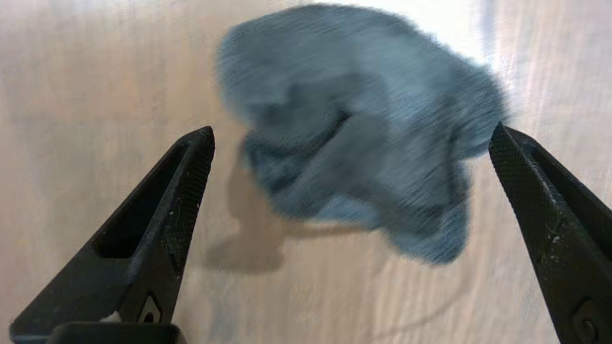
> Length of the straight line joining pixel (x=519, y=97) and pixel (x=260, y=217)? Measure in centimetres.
Best guess: 17.9 cm.
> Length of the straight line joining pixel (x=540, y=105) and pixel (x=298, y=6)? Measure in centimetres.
Best guess: 15.8 cm.
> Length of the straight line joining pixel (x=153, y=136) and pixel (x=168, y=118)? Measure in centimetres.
Best guess: 1.5 cm.
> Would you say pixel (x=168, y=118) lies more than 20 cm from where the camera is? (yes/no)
yes
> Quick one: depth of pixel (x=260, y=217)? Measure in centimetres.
It's about 25.9 cm away.
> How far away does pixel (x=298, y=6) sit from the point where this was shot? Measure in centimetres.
Somewhere near 21.6 cm.
